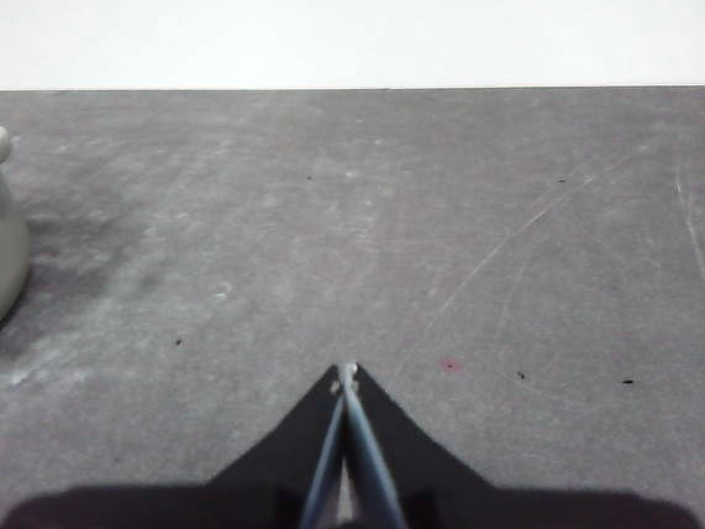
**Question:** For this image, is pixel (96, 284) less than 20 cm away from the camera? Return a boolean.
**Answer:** false

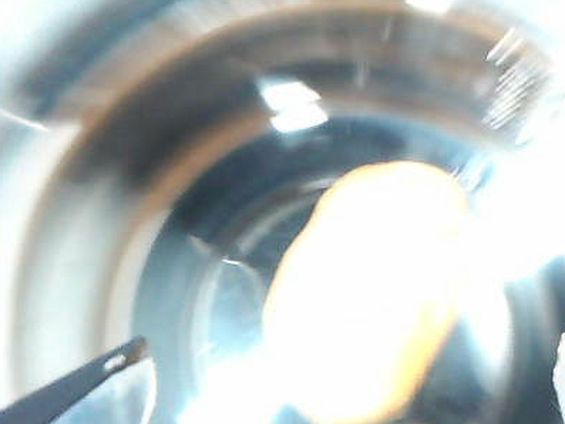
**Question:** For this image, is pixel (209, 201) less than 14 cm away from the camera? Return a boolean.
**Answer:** false

